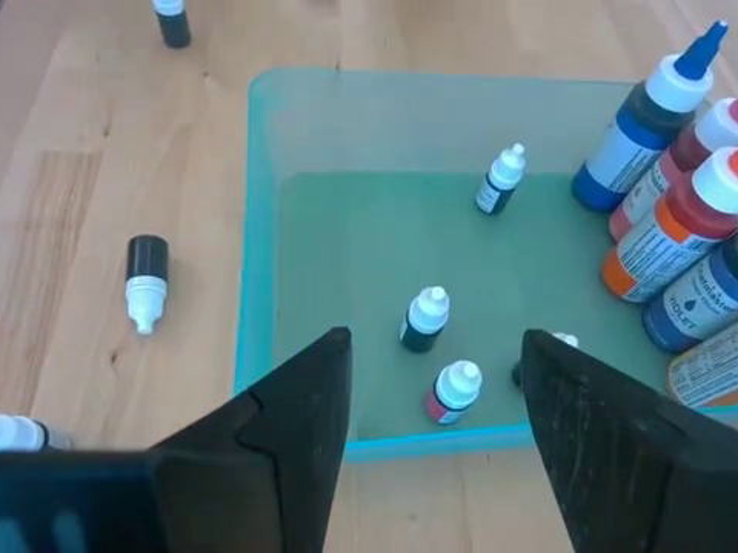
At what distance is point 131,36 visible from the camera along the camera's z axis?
0.350 m

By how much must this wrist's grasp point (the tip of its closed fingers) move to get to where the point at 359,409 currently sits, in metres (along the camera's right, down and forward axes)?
(-0.020, 0.044, 0.124)

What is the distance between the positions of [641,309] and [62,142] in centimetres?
34.9

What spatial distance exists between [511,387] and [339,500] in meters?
0.098

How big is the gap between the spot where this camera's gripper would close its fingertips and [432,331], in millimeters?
123

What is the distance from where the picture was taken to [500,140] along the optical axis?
30.1 cm

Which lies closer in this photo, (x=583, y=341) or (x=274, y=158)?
(x=583, y=341)

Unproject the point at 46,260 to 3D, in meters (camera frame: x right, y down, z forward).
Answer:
(-0.162, -0.008, 0.257)

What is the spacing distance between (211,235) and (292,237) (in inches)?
1.71

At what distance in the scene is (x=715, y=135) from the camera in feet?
0.727

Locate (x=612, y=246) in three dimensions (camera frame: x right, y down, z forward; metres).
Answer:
(0.149, -0.018, 0.296)

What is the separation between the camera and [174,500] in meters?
0.036

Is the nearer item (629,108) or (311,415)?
(311,415)

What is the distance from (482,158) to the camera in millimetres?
314

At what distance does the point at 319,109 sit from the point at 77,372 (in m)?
0.179

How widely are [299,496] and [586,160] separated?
290 mm

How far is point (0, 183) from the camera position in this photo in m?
0.279

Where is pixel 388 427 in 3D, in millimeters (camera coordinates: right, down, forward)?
(9, 70, 230)

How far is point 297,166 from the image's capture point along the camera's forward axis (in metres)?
0.305

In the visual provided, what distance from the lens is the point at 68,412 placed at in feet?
0.726

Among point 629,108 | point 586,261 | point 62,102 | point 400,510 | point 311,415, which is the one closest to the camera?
point 311,415

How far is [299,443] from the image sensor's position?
6.4cm

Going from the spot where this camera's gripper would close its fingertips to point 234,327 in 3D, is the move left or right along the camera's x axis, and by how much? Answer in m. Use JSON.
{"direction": "left", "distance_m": 0.082}

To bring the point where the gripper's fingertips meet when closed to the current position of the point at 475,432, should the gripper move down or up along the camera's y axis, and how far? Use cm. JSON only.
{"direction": "down", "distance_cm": 3.5}

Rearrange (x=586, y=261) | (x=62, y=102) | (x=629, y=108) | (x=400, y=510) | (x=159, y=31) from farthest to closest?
(x=159, y=31)
(x=62, y=102)
(x=586, y=261)
(x=629, y=108)
(x=400, y=510)

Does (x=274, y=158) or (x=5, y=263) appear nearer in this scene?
(x=5, y=263)

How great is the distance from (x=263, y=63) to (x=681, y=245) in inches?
11.25
